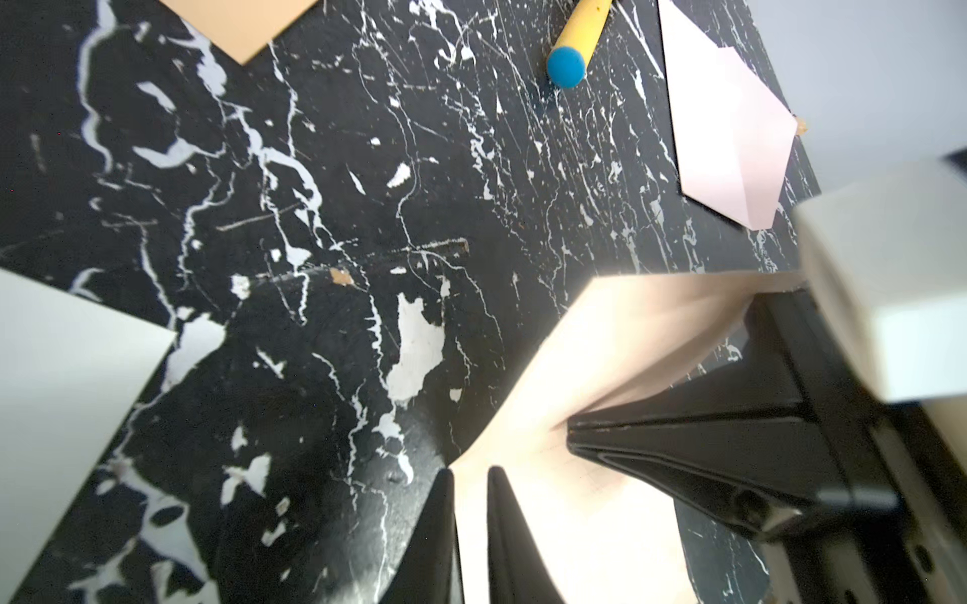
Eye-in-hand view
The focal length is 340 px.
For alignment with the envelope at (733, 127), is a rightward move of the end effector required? Yes
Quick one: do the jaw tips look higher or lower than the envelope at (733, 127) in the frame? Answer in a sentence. The jaw tips are lower in the frame.
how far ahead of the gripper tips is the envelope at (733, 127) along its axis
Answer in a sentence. In the gripper's forward direction, the gap from the tips to the envelope at (733, 127) measures 332 mm.
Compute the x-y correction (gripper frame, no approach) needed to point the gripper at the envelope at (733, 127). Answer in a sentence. The sideways and vertical offset from the gripper's axis to the envelope at (733, 127) is 277 mm right and 75 mm up.
